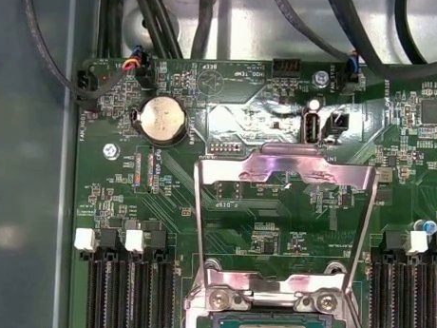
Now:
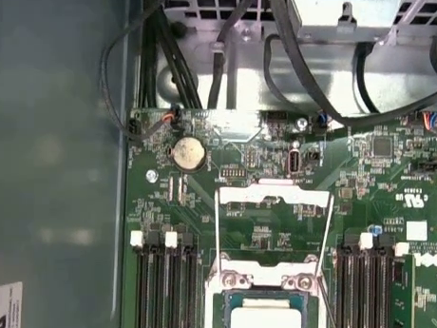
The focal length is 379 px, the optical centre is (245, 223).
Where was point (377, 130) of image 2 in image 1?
[426, 88]
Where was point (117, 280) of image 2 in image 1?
[60, 299]
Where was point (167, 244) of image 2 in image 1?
[129, 247]
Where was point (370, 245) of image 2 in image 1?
[423, 248]
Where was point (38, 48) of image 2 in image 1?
out of view
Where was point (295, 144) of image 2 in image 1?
[314, 104]
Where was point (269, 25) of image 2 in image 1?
out of view
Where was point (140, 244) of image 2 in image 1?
[89, 247]
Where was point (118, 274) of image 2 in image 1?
[61, 289]
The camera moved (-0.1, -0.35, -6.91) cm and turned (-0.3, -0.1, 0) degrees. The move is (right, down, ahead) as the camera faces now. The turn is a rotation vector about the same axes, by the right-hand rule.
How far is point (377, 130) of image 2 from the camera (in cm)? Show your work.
Match in image 1: (426, 88)
Lens distortion: small
Without the rotation = (426, 88) rotated by (0.3, 0.1, 0) degrees = (427, 86)
Parallax in x = 427 - 377 = 50 px
Pixels from centre = 427 - 245 = 182 px
Depth = (focal length * move right - pixels from centre * move ahead) / parallax = (379 * (-0.1) - 182 * (-6.91)) / 50 = (-37.9 - (-1257.62)) / 50 = 1219.72 / 50 = 24.4 cm
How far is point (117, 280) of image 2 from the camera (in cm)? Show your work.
Match in image 1: (60, 299)
Lens distortion: small
Without the rotation = (60, 299) rotated by (0.3, 0.1, 0) degrees = (61, 297)
Parallax in x = 61 - 117 = -56 px
Pixels from centre = 61 - 245 = -184 px
Depth = (focal length * move right - pixels from centre * move ahead) / parallax = (379 * (-0.1) - (-184) * (-6.91)) / (-56) = (-37.9 - 1271.44) / (-56) = -1309.34 / (-56) = 23.4 cm
